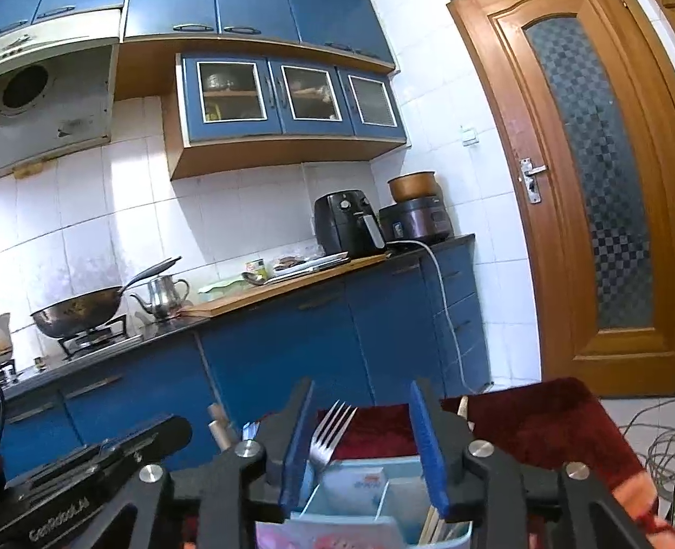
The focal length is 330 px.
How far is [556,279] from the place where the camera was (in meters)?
1.098

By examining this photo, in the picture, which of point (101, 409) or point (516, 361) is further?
point (516, 361)

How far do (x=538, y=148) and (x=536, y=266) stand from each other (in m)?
0.479

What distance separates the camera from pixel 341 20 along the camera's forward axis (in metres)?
1.283

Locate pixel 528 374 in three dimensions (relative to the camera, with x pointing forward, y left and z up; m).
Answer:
(1.357, -0.916, -0.472)

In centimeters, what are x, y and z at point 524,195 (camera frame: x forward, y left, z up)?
(113.8, -73.0, 32.9)

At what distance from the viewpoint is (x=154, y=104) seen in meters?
1.133

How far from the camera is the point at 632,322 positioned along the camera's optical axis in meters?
0.892

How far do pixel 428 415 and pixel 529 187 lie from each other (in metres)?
1.291

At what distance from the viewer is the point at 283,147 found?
4.091 ft

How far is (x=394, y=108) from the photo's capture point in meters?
1.543

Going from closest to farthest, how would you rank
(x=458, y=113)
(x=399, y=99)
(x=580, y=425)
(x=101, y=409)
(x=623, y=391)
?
(x=580, y=425)
(x=101, y=409)
(x=623, y=391)
(x=458, y=113)
(x=399, y=99)

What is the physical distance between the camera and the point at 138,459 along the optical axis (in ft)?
0.396

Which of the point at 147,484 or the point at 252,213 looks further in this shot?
the point at 252,213

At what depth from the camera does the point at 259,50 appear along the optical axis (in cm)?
107.6

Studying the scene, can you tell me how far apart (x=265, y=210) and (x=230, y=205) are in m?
0.161

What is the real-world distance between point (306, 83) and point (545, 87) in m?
0.958

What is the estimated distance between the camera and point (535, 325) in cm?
128.9

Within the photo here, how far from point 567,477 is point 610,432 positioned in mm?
342

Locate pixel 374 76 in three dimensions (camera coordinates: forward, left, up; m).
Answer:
(1.483, -0.169, 1.025)

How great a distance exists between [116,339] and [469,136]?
155.7 cm

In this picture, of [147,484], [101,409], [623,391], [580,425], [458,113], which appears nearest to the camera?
[147,484]
